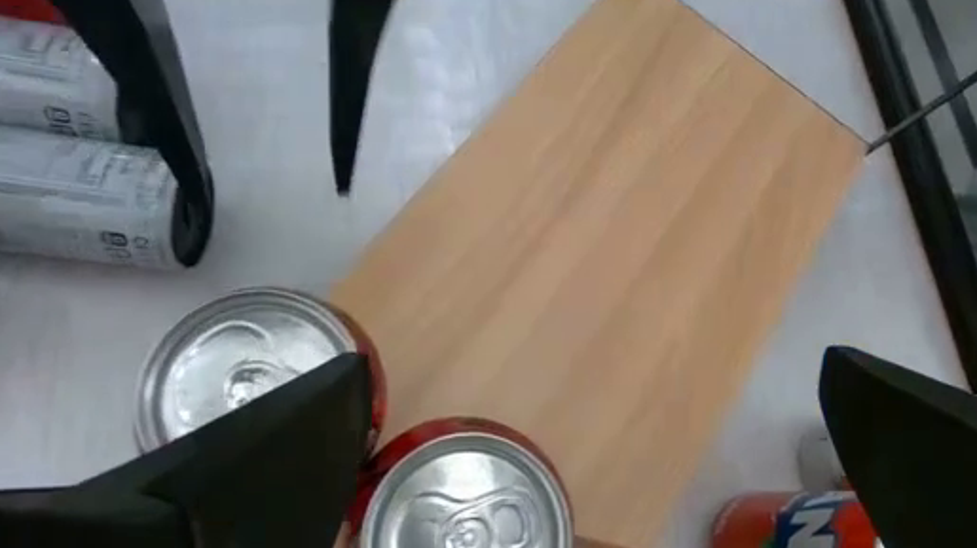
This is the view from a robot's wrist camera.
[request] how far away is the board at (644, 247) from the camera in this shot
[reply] 33.6 centimeters
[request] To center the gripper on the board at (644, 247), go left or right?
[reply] Right
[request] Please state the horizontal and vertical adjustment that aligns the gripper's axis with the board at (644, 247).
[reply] 4.6 centimeters right, then 4.2 centimeters down
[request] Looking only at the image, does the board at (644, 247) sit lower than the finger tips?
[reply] No
